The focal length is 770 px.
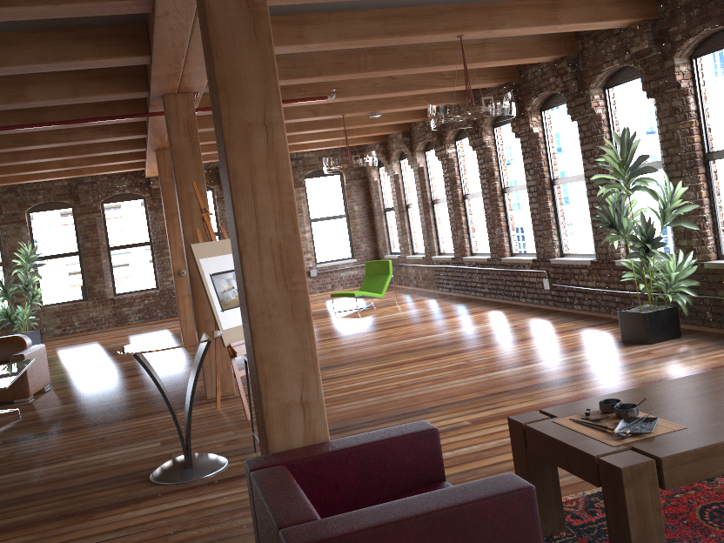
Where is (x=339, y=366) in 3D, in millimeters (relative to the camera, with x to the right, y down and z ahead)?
(-244, 1043, 8558)

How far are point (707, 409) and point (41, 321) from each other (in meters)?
15.0

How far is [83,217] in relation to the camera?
52.9 ft

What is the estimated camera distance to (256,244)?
3.49 meters

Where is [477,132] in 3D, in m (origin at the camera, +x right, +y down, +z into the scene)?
(1.77, -2.13, 11.72)

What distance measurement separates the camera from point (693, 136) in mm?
7471

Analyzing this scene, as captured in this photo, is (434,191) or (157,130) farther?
(434,191)

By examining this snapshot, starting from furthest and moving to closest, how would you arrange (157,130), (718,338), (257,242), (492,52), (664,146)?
(157,130) > (492,52) > (664,146) > (718,338) > (257,242)

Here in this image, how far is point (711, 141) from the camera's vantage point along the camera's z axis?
7.41 meters

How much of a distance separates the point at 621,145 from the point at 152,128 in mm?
5677

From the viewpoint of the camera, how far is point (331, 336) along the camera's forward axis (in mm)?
10923

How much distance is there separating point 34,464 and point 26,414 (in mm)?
2338

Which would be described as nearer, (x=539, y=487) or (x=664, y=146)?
(x=539, y=487)

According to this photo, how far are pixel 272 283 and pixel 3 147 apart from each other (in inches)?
308

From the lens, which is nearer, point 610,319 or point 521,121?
point 610,319

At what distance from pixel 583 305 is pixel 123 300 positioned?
10.3 m

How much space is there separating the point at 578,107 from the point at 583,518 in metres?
6.34

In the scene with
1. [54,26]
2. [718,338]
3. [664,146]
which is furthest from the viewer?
[664,146]

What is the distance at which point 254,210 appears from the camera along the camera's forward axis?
11.4ft

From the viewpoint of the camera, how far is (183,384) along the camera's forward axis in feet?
29.1

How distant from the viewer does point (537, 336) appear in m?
8.68

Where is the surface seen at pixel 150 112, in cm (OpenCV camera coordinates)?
(-232, -174, 835)

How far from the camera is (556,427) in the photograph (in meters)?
3.41
